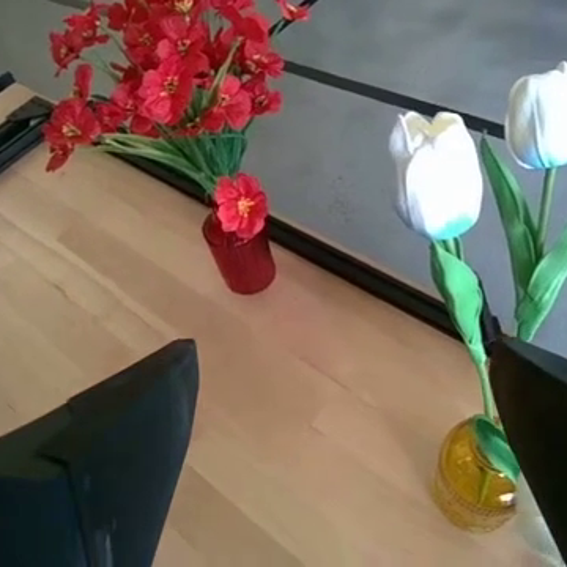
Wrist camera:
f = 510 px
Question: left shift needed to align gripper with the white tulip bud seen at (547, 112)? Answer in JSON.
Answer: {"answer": false}

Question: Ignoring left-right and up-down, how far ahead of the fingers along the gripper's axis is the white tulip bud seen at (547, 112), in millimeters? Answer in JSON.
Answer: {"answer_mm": 153}

